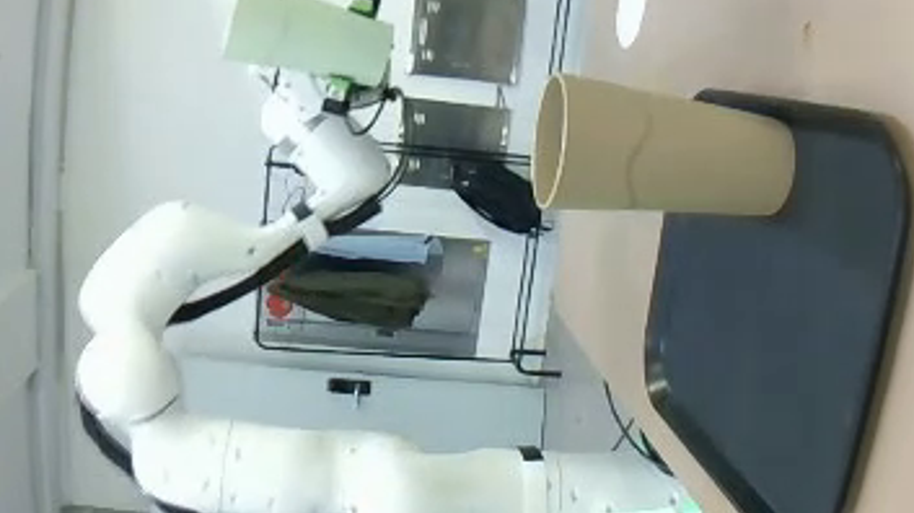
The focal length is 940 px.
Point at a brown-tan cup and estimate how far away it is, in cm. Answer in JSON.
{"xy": [617, 146], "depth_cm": 54.6}
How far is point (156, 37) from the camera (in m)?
4.076
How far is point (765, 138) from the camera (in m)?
0.571
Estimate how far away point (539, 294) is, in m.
4.569
